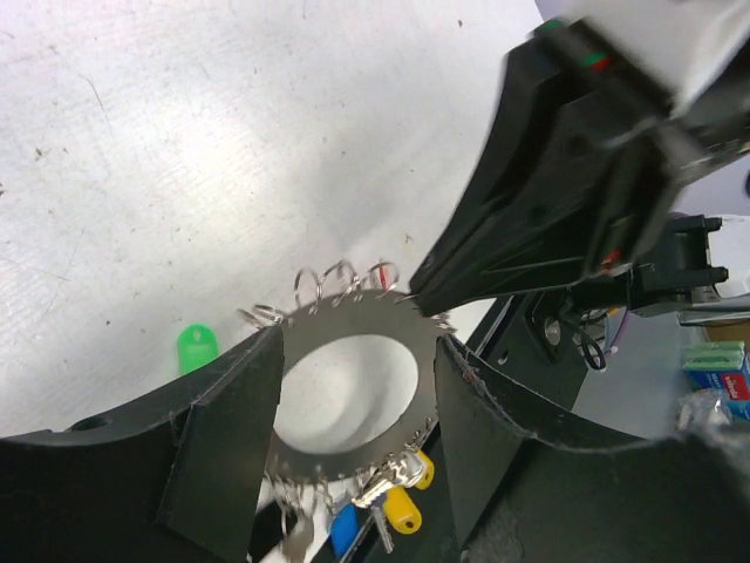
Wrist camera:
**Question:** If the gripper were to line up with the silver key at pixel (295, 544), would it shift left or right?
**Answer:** left

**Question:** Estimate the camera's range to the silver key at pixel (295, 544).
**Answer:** 10.8 in

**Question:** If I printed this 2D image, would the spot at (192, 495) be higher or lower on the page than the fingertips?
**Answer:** lower

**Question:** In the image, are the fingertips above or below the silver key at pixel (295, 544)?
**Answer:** above

